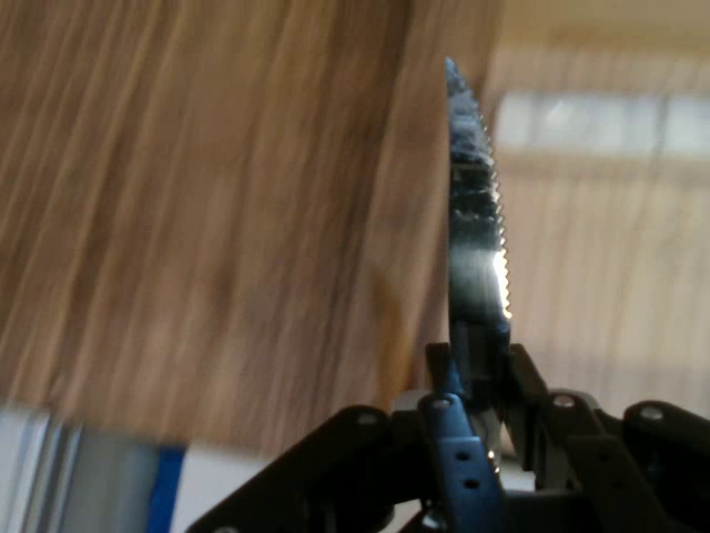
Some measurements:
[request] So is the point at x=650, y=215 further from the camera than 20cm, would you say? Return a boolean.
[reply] True
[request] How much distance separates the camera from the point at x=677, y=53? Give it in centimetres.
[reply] ~46.8cm.
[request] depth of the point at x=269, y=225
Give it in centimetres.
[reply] ~37.8cm.
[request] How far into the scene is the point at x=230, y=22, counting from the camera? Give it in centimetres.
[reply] ~41.7cm.
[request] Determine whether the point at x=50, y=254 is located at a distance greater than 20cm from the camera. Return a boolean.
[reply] True
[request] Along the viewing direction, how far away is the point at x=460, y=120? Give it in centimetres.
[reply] ~17.5cm.
